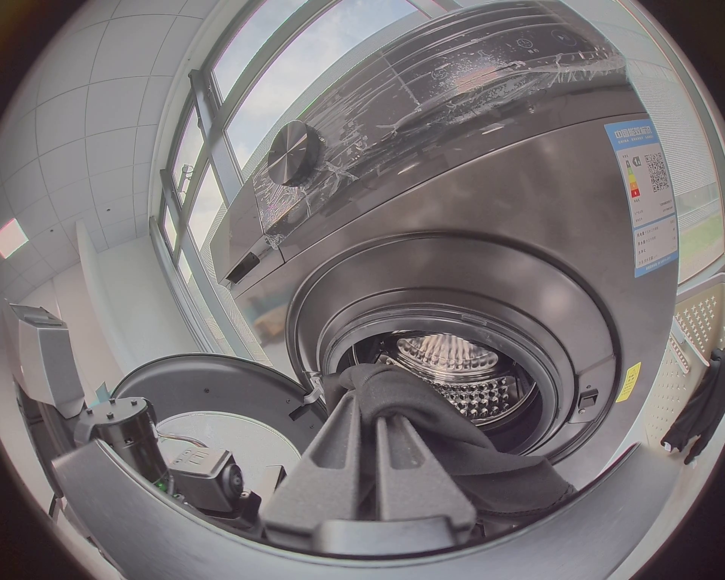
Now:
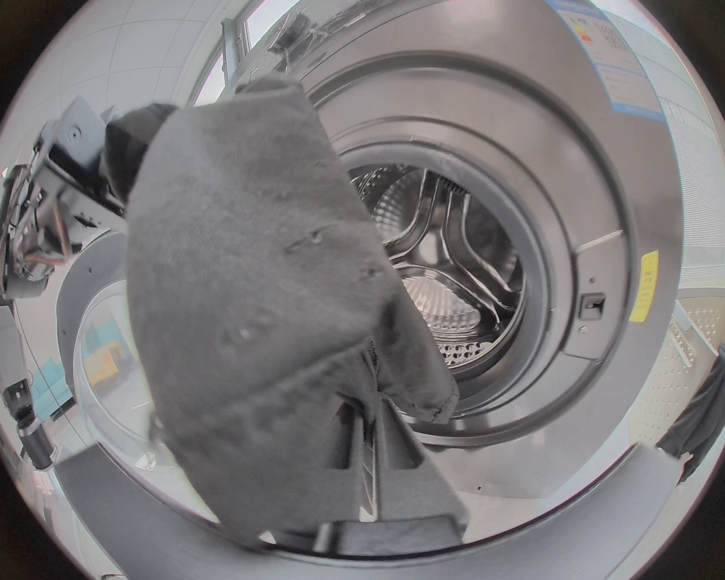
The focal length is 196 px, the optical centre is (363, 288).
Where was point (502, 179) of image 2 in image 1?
[528, 339]
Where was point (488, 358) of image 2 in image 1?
[512, 417]
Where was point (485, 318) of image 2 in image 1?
[502, 358]
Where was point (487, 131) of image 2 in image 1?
[521, 304]
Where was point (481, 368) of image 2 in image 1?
[508, 425]
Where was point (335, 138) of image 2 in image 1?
[376, 293]
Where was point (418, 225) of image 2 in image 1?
hidden
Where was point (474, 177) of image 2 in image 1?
[507, 342]
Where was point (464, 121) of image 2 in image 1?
[503, 296]
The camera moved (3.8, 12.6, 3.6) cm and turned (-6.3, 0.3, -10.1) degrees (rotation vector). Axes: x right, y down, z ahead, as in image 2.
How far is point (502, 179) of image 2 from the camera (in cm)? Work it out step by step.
Match in image 1: (528, 339)
Lens distortion: too large to triangulate
Depth ≈ 10.4 cm
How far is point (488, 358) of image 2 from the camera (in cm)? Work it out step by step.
Match in image 1: (512, 417)
Lens distortion: too large to triangulate
Depth ≈ 21.6 cm
